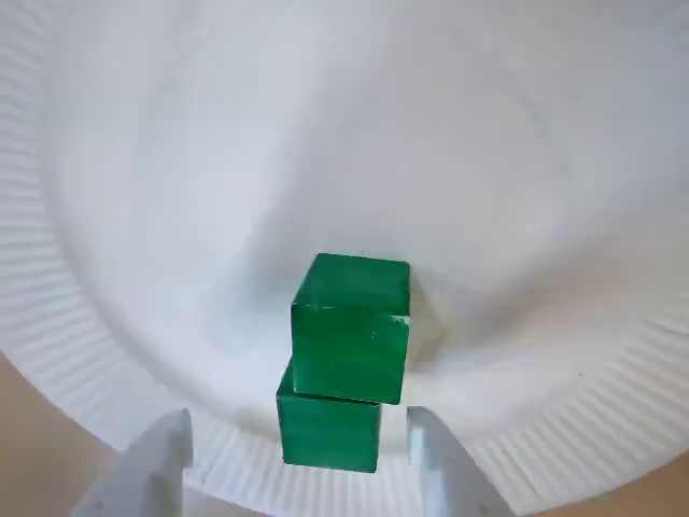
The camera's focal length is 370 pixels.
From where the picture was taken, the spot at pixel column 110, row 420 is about 0.119 m away.
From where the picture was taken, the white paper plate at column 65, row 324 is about 0.107 m away.
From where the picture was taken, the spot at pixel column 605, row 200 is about 0.075 m away.
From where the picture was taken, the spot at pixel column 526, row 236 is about 0.081 m away.
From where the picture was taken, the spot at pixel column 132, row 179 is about 0.086 m away.
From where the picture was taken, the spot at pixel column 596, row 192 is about 0.075 m away.
